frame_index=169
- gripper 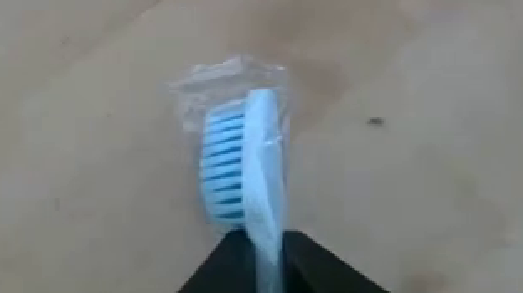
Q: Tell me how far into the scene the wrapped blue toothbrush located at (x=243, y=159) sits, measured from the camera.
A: About 10.5 centimeters
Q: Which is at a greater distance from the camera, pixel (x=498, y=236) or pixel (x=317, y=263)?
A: Pixel (x=498, y=236)
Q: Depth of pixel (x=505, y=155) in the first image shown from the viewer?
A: About 12.9 centimeters
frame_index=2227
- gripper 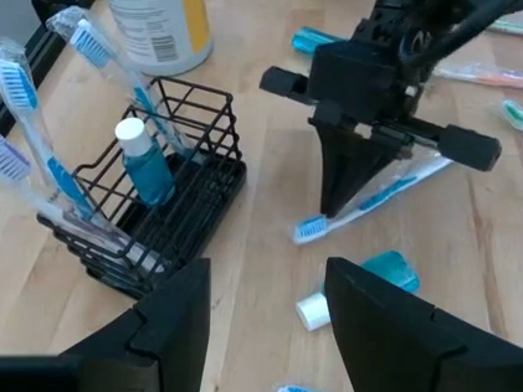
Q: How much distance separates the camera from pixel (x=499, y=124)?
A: About 40.4 centimeters
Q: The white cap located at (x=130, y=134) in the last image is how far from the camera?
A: About 28.9 centimeters
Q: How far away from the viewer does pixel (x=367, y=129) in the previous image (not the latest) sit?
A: About 12.5 centimeters
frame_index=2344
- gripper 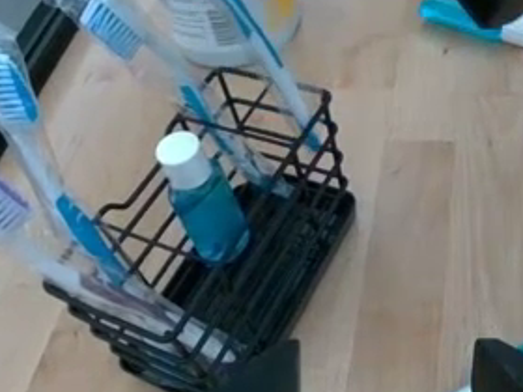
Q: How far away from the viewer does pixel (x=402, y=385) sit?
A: About 30.5 centimeters
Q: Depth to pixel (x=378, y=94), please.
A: About 44.5 centimeters
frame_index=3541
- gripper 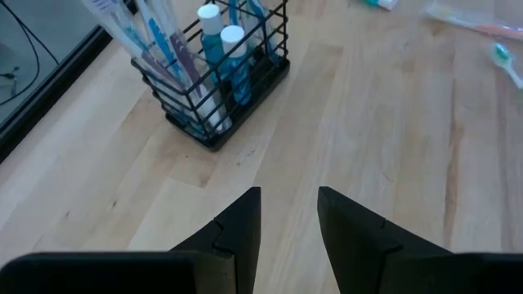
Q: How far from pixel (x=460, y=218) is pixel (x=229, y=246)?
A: About 27.1 centimeters
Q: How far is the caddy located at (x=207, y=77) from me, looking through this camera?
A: About 23.7 centimeters
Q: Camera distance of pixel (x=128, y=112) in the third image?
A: About 49.7 centimeters
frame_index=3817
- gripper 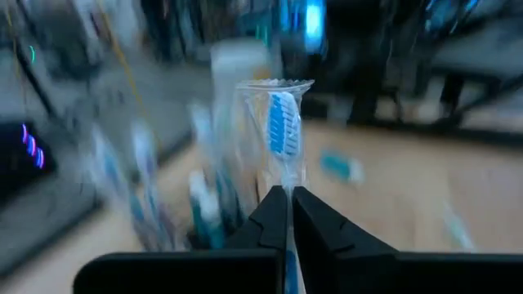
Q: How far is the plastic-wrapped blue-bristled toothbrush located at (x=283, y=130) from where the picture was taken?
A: About 10.1 centimeters
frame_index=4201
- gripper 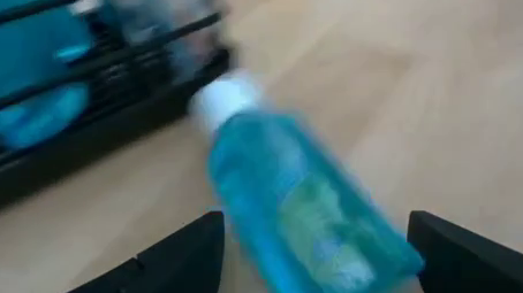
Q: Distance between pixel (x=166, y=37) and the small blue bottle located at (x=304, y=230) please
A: About 8.5 centimeters
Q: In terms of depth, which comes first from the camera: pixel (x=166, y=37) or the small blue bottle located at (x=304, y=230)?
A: The small blue bottle located at (x=304, y=230)
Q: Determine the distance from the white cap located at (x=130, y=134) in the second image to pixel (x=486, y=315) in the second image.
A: About 29.1 centimeters
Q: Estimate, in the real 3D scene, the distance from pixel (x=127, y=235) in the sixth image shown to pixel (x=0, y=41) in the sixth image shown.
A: About 6.6 centimeters
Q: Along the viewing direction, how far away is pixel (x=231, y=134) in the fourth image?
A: About 30.4 centimeters
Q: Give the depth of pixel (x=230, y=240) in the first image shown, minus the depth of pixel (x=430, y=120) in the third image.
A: -31.7 centimeters
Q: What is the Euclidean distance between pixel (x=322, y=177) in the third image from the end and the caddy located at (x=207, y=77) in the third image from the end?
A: About 15.1 centimeters
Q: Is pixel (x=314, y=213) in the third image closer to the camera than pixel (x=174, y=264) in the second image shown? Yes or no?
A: No
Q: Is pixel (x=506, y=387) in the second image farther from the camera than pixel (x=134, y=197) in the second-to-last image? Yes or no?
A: No
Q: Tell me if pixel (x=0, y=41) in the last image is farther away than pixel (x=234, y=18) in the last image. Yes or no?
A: No
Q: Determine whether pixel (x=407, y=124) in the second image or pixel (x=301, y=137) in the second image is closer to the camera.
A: Pixel (x=407, y=124) in the second image
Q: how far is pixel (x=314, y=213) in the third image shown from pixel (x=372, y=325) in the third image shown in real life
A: About 7.8 centimeters
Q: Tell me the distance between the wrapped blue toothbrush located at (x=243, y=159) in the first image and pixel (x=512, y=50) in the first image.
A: About 7.7 centimeters
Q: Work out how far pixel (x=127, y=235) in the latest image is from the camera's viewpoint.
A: About 11.9 centimeters
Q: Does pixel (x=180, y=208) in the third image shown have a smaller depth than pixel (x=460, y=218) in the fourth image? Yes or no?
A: No
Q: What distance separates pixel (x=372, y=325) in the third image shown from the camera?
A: About 33.2 centimeters
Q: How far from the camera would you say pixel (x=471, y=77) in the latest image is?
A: About 16.8 centimeters
